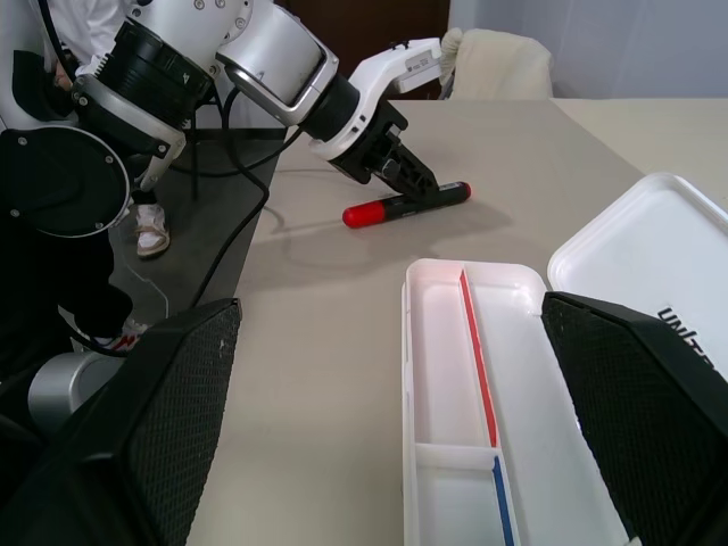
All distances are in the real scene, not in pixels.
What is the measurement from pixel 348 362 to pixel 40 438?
25.6 cm

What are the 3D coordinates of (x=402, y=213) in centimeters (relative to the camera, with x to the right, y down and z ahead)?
(3.6, -4.8, 37.3)

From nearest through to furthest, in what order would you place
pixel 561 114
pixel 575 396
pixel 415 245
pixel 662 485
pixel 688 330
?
pixel 662 485
pixel 575 396
pixel 688 330
pixel 415 245
pixel 561 114

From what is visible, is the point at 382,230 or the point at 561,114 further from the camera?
the point at 561,114

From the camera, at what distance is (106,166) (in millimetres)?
258

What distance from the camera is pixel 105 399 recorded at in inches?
2.38

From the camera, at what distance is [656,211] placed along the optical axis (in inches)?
9.70

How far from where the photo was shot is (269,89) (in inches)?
11.00

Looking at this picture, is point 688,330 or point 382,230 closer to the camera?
point 688,330

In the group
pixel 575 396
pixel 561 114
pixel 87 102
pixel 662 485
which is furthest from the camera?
pixel 561 114

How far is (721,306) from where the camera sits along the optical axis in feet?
0.657

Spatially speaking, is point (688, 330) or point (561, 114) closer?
point (688, 330)

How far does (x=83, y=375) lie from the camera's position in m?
0.346

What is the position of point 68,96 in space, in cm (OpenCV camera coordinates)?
(-17.0, -10.3, 25.9)

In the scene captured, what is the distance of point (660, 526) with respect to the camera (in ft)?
0.209

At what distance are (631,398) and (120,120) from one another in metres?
0.286

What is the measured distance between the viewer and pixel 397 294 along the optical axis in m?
0.305

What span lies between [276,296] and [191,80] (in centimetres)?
14.4

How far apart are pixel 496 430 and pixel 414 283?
11.7cm

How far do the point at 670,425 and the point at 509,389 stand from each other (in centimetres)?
18.6

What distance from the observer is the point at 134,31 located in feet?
0.813

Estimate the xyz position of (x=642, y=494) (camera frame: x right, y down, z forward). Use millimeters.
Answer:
(43, 34, 67)

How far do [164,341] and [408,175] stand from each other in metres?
0.302
